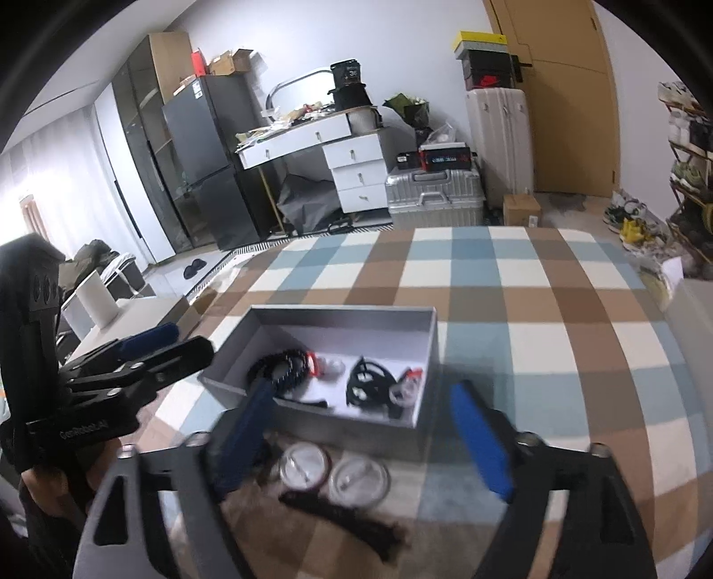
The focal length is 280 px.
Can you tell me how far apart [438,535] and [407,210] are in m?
1.32

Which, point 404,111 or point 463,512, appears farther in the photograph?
point 404,111

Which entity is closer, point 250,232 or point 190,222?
point 250,232

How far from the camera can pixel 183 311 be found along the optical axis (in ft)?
1.25

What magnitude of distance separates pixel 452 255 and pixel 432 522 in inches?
12.95

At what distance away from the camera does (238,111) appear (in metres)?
1.50

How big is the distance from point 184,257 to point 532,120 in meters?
3.30

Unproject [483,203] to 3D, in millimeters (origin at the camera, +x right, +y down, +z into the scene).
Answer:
(590, -521, 1202)

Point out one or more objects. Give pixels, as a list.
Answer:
- bracelet [279,372]
- box [424,351]

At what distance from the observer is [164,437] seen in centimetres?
22.4

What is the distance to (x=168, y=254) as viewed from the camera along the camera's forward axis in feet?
7.87

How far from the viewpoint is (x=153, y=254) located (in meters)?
2.43

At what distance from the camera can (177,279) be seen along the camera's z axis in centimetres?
198.0

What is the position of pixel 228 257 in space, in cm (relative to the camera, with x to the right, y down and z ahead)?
(-106.7, -40.0, 194.3)

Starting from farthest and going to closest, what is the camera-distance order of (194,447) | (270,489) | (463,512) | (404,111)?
(404,111)
(270,489)
(463,512)
(194,447)

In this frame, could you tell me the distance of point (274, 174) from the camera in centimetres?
196.2

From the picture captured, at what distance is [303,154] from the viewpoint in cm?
187.3

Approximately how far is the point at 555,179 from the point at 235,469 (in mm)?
2227
